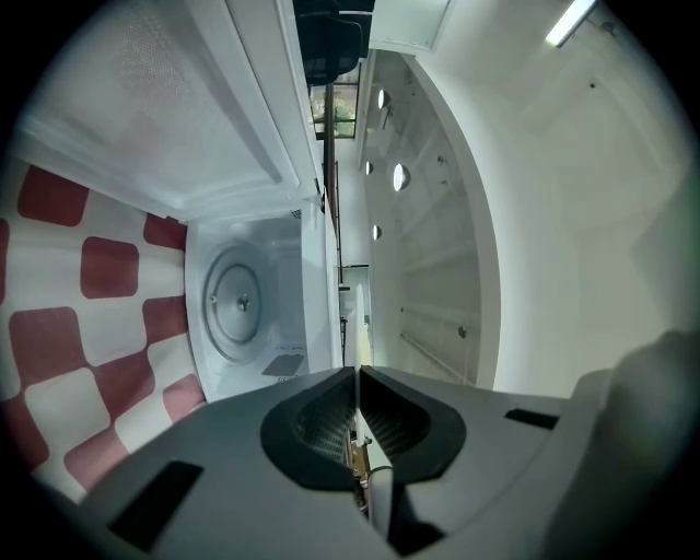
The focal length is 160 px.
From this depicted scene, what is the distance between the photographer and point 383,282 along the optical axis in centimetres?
570.1

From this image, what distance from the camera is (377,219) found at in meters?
5.49

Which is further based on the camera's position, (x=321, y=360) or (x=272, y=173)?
(x=321, y=360)

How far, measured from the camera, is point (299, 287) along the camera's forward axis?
461mm

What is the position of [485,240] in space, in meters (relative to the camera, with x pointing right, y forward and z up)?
(1.038, 1.070, 0.351)

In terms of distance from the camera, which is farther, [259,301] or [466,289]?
[466,289]

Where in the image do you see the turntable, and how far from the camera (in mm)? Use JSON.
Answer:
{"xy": [236, 302], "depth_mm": 298}

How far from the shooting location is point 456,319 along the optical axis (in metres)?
3.09

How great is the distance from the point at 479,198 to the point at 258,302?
160.4 centimetres

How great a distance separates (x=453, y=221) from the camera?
293.8 cm

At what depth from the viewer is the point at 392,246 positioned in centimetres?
554.3

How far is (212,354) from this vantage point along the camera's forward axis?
0.708 ft

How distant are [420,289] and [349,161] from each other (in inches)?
208.59

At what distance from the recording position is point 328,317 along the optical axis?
20.7 cm

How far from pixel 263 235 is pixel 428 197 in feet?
14.13

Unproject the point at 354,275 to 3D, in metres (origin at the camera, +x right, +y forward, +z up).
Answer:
(0.095, 5.967, 0.349)

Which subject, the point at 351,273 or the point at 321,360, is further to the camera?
the point at 351,273

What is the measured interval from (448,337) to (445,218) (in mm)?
2625
